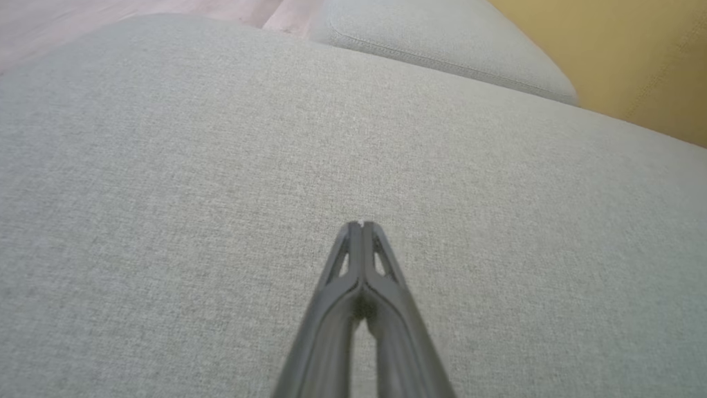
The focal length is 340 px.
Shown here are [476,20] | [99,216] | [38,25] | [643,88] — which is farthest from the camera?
[38,25]

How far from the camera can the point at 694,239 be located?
0.887ft

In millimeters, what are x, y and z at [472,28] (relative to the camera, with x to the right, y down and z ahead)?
(252, -361, 706)

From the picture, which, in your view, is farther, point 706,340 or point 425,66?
point 425,66

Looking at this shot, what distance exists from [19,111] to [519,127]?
1.380 feet

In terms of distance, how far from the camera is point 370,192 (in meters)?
0.230

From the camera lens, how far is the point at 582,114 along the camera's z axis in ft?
1.435

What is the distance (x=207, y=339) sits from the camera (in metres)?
0.154

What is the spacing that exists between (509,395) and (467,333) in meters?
0.035

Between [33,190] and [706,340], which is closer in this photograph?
[33,190]

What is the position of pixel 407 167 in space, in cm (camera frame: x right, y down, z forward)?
(4.1, -2.4, 25.6)

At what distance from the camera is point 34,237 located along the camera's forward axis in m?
0.166

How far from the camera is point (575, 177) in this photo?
0.295 metres

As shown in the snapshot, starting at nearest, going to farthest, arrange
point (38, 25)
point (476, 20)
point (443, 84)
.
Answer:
point (443, 84)
point (476, 20)
point (38, 25)

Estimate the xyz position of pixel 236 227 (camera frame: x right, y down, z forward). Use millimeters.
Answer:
(-66, 16, 192)

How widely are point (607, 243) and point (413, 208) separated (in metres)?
0.152

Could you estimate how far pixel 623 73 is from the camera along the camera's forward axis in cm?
63.6

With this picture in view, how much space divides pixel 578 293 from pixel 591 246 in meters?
0.048

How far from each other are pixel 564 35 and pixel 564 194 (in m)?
0.774

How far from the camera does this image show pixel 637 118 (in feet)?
2.064

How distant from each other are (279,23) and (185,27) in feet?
4.286

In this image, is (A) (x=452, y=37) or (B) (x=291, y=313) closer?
(B) (x=291, y=313)

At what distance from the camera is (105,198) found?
0.188 metres
